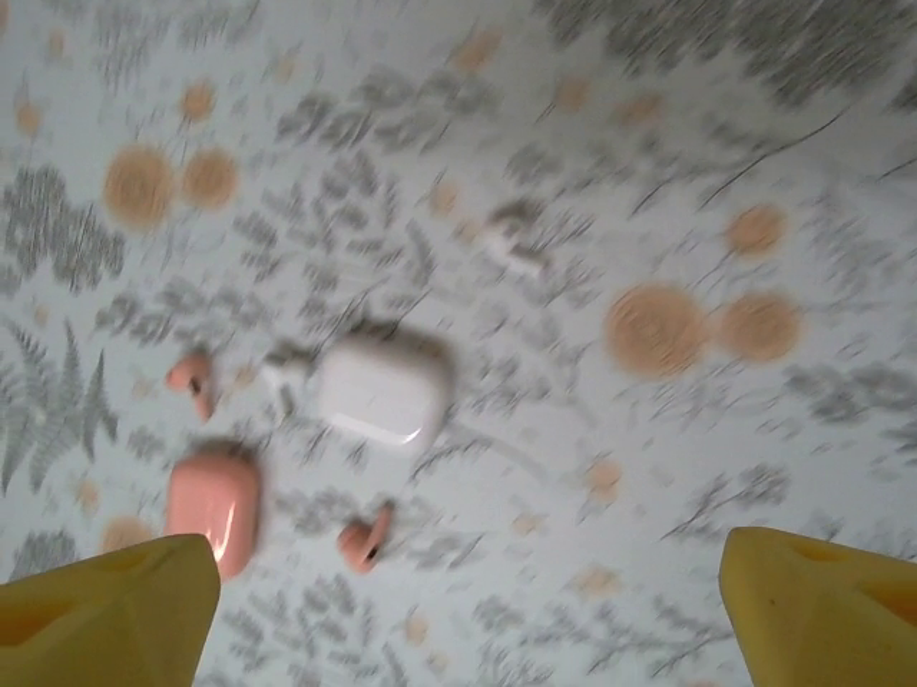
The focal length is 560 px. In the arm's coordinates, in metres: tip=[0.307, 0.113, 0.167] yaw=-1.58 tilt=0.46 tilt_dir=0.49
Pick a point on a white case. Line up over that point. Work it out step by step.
White case: at (376, 390)
Spot straight below the gripper: (547, 410)
Error right in the image ~ -0.073 m
Error up in the image ~ 0.010 m
Image right, in the arm's axes = (cos(yaw), sin(yaw)) = (cos(-1.58), sin(-1.58)) = (-0.009, -1.000)
Image up, in the arm's axes = (-sin(yaw), cos(yaw)) = (1.000, -0.009)
Move = error right * image right + error up * image up = -0.073 * (-0.009, -1.000) + 0.010 * (1.000, -0.009) = (0.011, 0.073) m
Target = tip + move = (0.307, 0.113) + (0.011, 0.073) = (0.318, 0.186) m
Length of the move = sqrt(0.011**2 + 0.073**2) = 0.074 m
Lined up before moving (within 0.02 m)? 0.074 >= 0.02, so no
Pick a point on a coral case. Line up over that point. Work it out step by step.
Coral case: at (215, 501)
Spot straight below the gripper: (547, 410)
Error right in the image ~ -0.154 m
Error up in the image ~ -0.042 m
Image right, in the arm's axes = (cos(yaw), sin(yaw)) = (cos(-1.58), sin(-1.58)) = (-0.009, -1.000)
Image up, in the arm's axes = (-sin(yaw), cos(yaw)) = (1.000, -0.009)
Move = error right * image right + error up * image up = -0.154 * (-0.009, -1.000) + (-0.042) * (1.000, -0.009) = (-0.041, 0.154) m
Target = tip + move = (0.307, 0.113) + (-0.041, 0.154) = (0.266, 0.267) m
Length of the move = sqrt((-0.041)**2 + 0.154**2) = 0.159 m
Lined up before moving (within 0.02 m)? 0.159 >= 0.02, so no
